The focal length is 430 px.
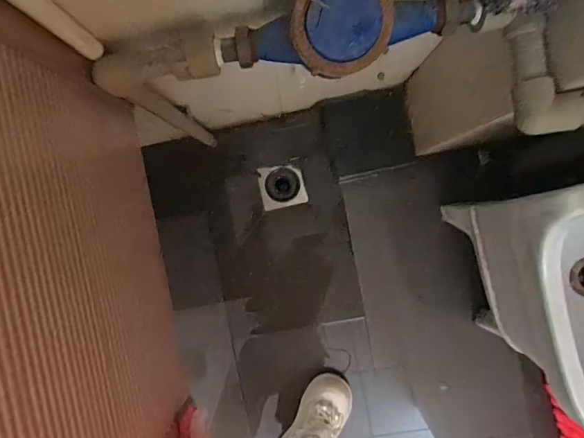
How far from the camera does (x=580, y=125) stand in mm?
403

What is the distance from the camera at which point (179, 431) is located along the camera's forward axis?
461mm

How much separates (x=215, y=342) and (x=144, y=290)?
1.597 ft

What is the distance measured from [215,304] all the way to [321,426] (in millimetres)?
336

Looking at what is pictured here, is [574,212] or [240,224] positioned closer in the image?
[574,212]

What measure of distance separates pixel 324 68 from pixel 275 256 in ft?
2.10

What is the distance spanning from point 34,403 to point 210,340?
1.919 ft

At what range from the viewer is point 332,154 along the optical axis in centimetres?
90.1

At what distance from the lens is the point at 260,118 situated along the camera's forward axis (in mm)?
875

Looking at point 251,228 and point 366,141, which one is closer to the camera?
point 366,141

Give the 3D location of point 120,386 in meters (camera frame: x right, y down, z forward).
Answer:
(-0.191, 0.186, 0.461)

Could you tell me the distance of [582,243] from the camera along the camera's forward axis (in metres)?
0.74

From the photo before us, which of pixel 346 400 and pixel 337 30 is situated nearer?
pixel 337 30

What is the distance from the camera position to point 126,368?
47.2cm

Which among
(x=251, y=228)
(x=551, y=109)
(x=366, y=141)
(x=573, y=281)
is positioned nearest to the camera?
(x=551, y=109)

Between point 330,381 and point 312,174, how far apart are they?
0.43 m

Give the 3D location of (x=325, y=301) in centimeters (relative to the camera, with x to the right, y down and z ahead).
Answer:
(7.2, 18.1, 95.5)

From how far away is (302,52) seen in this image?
1.194 ft

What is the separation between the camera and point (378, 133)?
0.86 meters

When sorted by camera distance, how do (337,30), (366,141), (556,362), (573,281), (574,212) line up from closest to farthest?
1. (337,30)
2. (574,212)
3. (556,362)
4. (573,281)
5. (366,141)

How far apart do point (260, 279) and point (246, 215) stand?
15.0 cm

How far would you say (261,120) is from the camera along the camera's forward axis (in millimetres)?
881

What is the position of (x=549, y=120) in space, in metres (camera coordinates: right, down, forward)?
(0.230, -0.088, 0.409)
